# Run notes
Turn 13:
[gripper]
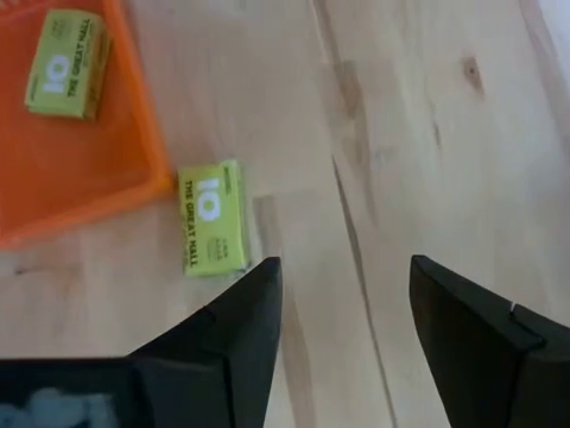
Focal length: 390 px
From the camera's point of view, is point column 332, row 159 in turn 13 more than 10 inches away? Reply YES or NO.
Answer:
NO
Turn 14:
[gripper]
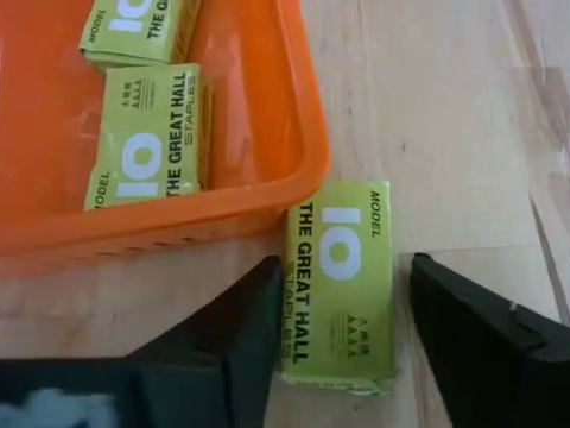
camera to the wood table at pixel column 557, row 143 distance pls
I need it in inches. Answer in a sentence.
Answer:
In this image, the depth of the wood table at pixel column 557, row 143 is roughly 4.7 inches.
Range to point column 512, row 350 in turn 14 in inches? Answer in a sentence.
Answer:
Point column 512, row 350 in turn 14 appears at a camera distance of 2.3 inches.
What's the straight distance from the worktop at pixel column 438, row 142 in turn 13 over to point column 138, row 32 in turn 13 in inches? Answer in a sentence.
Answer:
The segment joining the worktop at pixel column 438, row 142 in turn 13 and point column 138, row 32 in turn 13 has a length of 6.9 inches.
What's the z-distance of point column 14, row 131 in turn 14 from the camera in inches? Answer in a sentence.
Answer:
The distance between the lens and point column 14, row 131 in turn 14 is 5.2 inches.
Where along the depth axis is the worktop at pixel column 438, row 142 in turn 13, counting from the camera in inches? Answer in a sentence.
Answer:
The range from the camera to the worktop at pixel column 438, row 142 in turn 13 is 7.7 inches.
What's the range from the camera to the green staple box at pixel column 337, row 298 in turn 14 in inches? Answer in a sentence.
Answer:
The estimated depth of the green staple box at pixel column 337, row 298 in turn 14 from the camera is 3.8 inches.
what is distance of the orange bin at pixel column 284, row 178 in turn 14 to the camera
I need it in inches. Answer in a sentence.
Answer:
The orange bin at pixel column 284, row 178 in turn 14 lies at roughly 2.5 inches from the camera.
